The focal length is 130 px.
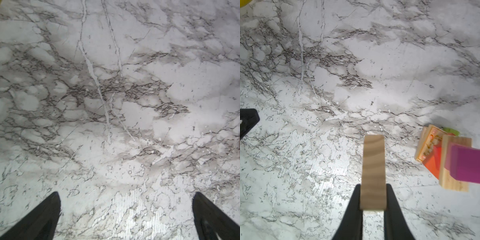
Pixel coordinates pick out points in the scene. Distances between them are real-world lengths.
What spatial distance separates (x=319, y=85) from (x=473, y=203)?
35.5cm

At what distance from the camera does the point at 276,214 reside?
302 mm

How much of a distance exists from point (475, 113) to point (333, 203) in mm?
311

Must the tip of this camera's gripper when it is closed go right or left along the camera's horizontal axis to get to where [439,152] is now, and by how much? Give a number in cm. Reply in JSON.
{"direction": "right", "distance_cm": 9.5}

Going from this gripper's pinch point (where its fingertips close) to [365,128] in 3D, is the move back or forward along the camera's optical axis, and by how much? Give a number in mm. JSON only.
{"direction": "forward", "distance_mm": 168}

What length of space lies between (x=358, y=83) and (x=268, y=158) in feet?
0.785

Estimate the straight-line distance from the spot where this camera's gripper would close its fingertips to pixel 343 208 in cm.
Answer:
21.3

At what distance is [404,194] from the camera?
24.6 cm

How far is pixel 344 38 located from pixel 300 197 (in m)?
0.314

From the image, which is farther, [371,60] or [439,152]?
[371,60]

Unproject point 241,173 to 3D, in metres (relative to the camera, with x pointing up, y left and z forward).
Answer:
(-0.105, 0.248, 0.320)

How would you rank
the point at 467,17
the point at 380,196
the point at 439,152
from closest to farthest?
the point at 380,196
the point at 439,152
the point at 467,17

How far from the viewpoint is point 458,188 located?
0.149 m

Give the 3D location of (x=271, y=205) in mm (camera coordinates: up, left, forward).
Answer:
(-164, 178, 304)

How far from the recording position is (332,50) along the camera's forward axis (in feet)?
0.916

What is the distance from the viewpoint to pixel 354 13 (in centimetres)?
27.0

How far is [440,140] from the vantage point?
19.3 centimetres

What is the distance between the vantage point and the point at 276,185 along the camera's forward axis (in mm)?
302

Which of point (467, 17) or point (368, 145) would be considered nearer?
point (368, 145)

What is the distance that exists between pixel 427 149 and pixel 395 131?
0.063 m

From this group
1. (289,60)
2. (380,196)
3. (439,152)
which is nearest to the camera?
(380,196)

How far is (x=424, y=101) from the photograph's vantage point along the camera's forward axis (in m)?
0.239

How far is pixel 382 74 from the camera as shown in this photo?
257mm

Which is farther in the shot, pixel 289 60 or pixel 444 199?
pixel 289 60

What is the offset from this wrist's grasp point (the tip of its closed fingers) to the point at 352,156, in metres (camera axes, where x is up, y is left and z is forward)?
(-0.018, 0.023, 0.173)

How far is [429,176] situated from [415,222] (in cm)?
8.2

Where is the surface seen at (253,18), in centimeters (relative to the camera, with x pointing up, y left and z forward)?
(21.2, 23.5, 32.0)
